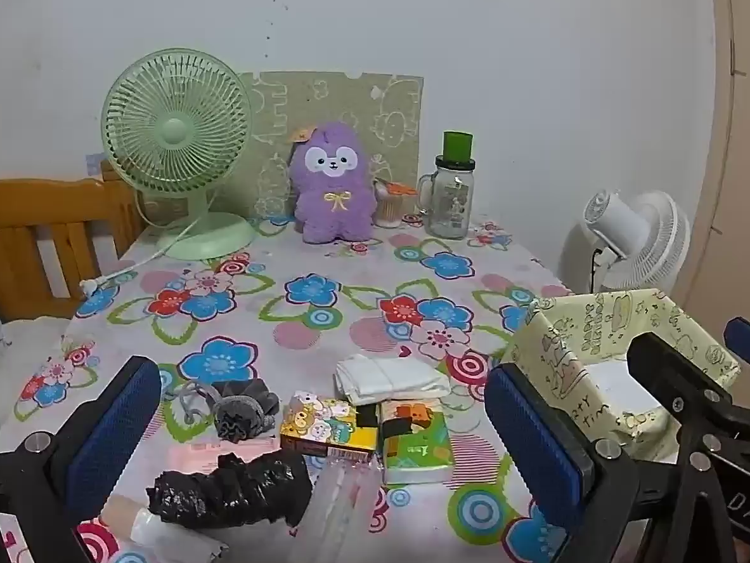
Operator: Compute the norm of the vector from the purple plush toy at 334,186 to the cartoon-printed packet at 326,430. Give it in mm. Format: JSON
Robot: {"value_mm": 440}
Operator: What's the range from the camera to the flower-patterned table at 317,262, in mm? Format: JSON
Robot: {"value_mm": 594}
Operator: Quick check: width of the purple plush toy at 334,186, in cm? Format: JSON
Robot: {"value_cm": 13.5}
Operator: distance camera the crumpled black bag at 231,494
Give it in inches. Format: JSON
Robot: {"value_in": 8.5}
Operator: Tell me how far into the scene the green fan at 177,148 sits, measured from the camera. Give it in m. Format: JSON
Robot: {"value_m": 0.486}
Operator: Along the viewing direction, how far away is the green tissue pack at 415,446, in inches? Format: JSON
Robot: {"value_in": 10.2}
